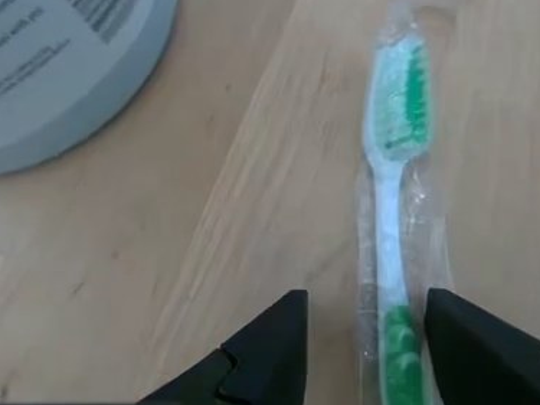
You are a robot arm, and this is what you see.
Work out where to send the fingers, relative to themselves, to reach the green toothbrush seen at [396, 205]. In millimetres, please. 7 to the right; 22 up; 7 forward
Please state the horizontal and vertical adjustment that aligns the gripper's axis with the green brush seen at [393, 234]. In millimetres, please. 6 to the right; 17 up
how much to nudge the hand left or right for the white canister seen at [2, 46]
In millimetres, please. 72 to the left
Work out how far the green brush seen at [393, 234] is from the camera's viewpoint. In millimetres, please. Leave out the unit. 106
